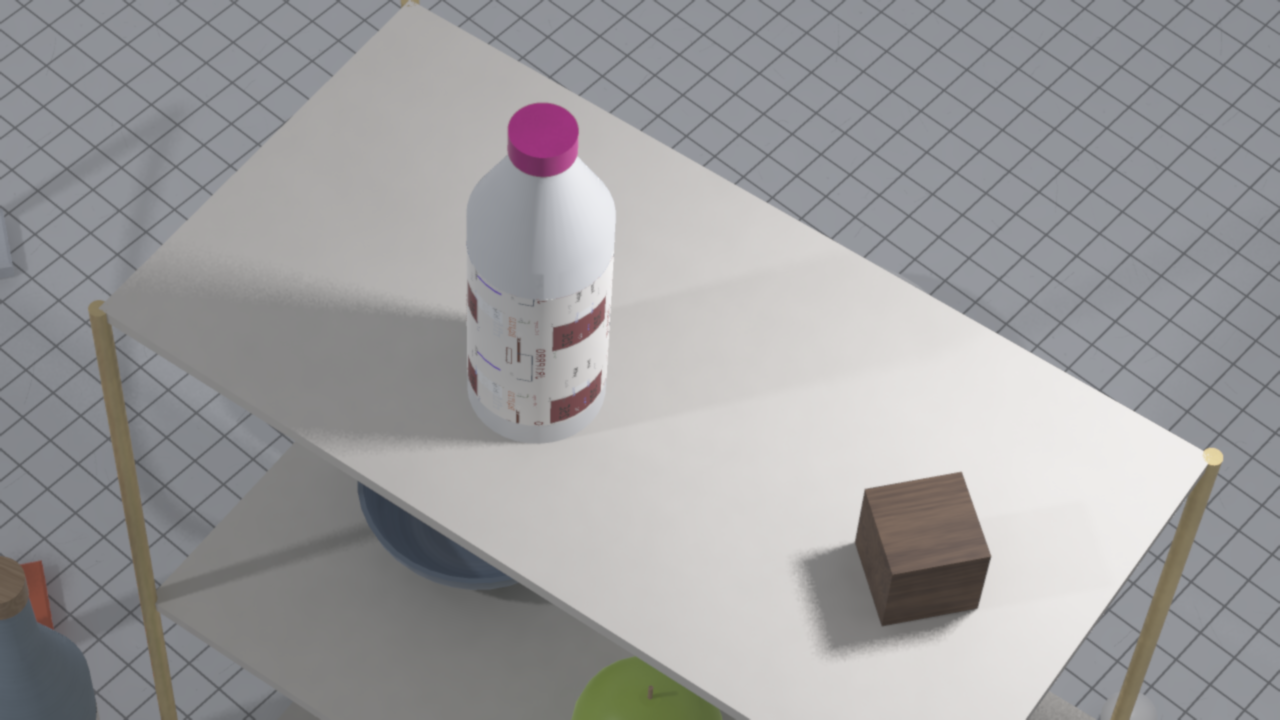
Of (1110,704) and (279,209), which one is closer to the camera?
(279,209)

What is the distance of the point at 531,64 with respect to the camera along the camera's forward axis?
227.8cm

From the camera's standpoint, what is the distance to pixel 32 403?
2089mm

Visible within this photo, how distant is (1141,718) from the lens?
1948mm

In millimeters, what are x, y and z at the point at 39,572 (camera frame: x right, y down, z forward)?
(-387, 137, 1996)

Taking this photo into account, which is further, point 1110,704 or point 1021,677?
point 1110,704

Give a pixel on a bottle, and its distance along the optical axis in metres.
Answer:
(539,283), 1.329 metres

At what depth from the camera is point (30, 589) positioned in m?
1.989

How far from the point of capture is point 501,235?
1321mm

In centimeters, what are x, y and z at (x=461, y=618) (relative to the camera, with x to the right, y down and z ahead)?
(-9.7, 14.1, 168.8)

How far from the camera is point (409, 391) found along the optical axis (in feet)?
4.742

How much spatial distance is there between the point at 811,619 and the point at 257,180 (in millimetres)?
357

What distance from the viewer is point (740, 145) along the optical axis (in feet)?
7.358

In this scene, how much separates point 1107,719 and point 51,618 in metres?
0.675

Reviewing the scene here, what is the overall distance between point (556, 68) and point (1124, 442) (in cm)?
91.6

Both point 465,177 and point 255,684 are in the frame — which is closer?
point 465,177

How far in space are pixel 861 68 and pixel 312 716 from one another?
2.188 ft

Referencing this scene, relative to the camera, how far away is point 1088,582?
140.1 cm
